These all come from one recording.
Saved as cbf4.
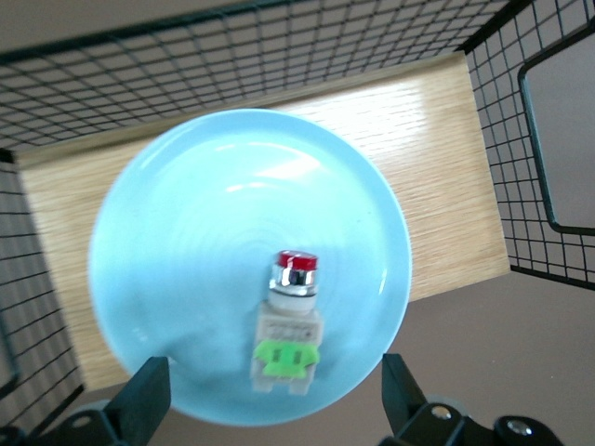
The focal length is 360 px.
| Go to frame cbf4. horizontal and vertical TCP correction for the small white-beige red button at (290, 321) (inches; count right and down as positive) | (+0.2, -0.3) |
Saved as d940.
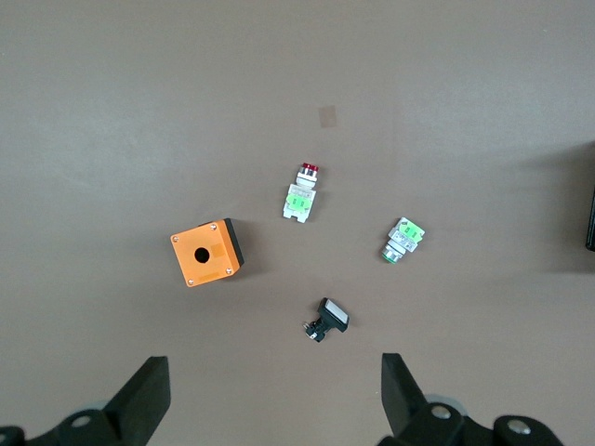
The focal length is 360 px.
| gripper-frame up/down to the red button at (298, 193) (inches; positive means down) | -3.1 |
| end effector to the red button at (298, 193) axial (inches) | 13.9 |
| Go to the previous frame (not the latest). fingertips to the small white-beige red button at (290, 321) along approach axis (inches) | 1.4 |
